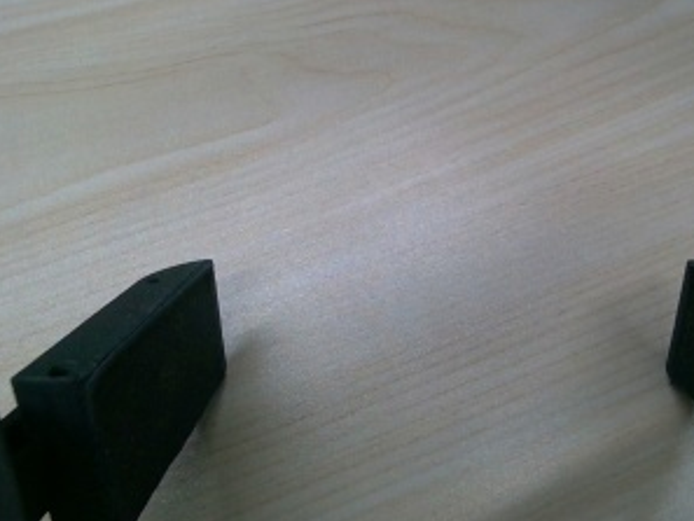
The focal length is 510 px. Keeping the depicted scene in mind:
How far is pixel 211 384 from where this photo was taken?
90 millimetres

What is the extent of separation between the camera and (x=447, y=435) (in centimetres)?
9.7

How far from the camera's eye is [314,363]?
4.17 inches

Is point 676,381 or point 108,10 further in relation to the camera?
point 108,10

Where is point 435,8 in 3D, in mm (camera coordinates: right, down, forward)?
(27, -77, 152)

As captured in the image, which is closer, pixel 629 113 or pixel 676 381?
pixel 676 381

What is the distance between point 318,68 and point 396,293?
0.071 m

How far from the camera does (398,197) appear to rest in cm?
12.2

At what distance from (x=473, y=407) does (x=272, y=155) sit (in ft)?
0.254

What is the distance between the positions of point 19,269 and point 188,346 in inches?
2.48

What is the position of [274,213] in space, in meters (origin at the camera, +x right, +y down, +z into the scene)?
(-0.017, -0.011, 0.123)

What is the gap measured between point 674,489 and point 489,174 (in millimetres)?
77

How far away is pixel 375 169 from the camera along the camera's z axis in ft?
0.412

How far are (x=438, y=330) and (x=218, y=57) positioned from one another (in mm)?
100

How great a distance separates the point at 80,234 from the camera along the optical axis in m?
0.124

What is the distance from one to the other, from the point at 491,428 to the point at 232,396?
0.051m

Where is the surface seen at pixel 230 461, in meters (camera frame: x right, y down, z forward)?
(-0.022, 0.038, 0.098)

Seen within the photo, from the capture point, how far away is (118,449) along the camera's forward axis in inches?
2.59

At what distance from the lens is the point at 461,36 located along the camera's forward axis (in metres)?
0.146

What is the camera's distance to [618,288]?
4.24 inches
